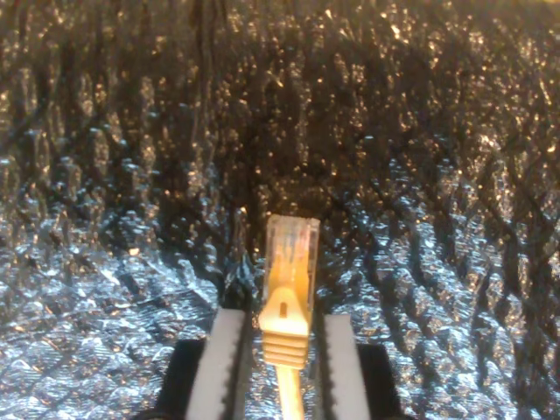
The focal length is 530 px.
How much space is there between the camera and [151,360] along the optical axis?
15.0 centimetres

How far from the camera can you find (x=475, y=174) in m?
0.138

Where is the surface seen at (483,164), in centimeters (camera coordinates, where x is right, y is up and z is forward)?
(5.0, 1.1, 13.7)

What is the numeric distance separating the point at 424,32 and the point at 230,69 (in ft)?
0.151

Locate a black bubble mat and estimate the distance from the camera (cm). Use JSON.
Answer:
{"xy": [105, 290], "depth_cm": 14.0}

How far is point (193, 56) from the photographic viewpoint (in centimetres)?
12.1

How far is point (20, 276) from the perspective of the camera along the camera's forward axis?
136mm

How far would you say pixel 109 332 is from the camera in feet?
0.476

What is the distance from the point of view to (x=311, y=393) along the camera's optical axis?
0.522 ft

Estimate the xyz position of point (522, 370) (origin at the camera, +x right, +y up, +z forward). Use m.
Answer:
(0.073, -0.050, 0.165)

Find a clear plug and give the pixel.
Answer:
[291,242]

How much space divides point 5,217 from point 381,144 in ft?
0.306

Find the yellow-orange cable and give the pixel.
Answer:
(286,305)

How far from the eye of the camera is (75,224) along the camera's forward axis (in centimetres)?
13.1

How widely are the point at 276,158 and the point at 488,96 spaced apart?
2.11 inches

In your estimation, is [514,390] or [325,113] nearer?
[325,113]

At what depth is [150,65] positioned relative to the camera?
0.121 meters

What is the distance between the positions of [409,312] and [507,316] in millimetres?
29
